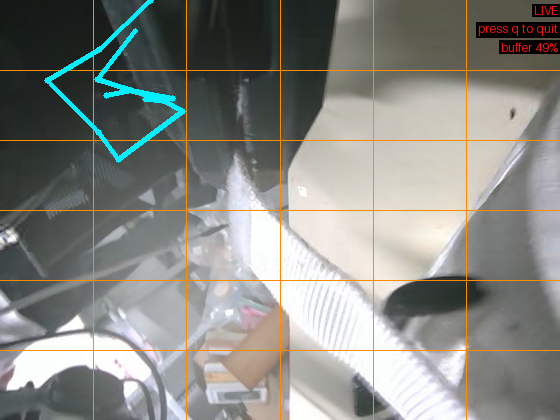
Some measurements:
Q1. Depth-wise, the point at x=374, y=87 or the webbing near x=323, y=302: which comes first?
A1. Should be the webbing near x=323, y=302.

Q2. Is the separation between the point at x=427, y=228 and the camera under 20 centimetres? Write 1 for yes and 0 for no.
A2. 1

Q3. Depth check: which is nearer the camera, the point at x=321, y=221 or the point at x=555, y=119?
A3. The nearer one is the point at x=555, y=119.

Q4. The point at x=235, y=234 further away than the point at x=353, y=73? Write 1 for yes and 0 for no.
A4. 0

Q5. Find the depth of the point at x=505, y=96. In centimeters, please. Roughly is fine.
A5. The depth is 9 centimetres.

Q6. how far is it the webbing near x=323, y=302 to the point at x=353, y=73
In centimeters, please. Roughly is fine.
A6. About 8 centimetres apart.

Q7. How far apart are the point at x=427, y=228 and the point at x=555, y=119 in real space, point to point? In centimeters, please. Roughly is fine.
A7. About 5 centimetres.

